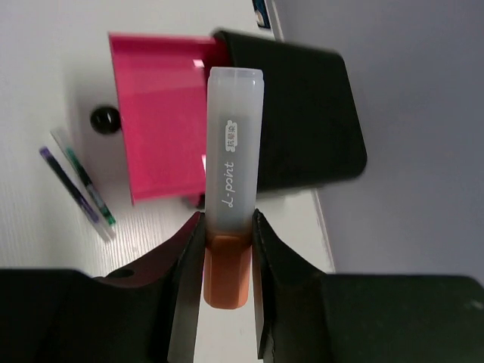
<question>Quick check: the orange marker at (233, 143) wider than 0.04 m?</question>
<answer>no</answer>
